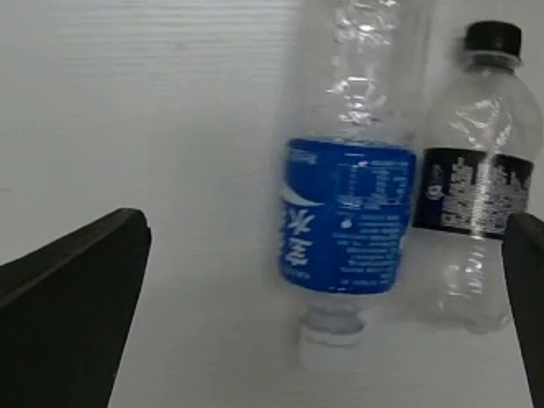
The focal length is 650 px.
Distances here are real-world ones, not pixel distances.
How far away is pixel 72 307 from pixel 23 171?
0.254 m

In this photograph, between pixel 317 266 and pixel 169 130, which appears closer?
pixel 317 266

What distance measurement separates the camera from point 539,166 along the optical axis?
358 mm

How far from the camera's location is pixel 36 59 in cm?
34.3

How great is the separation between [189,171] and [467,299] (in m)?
0.163

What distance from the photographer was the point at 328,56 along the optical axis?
33.4 centimetres

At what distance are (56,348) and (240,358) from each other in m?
0.262

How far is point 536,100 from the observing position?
1.159 ft

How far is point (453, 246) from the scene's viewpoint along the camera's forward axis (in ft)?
1.052

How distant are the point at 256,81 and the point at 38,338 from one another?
0.258 metres

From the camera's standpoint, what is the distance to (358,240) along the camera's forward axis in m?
0.299

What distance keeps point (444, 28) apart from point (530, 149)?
0.284 feet

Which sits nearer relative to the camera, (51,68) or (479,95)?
(479,95)

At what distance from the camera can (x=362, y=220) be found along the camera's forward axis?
0.978 feet

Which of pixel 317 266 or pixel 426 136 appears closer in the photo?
pixel 317 266

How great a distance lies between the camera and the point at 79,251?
0.395ft

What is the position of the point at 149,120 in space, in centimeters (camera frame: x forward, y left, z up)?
(34.9, 6.4, 4.5)

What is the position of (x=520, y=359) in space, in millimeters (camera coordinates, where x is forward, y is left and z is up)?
(372, -147, -92)

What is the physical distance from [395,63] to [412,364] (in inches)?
6.75

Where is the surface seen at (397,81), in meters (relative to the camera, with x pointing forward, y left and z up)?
(0.335, -0.067, 0.065)

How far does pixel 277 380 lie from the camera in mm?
369
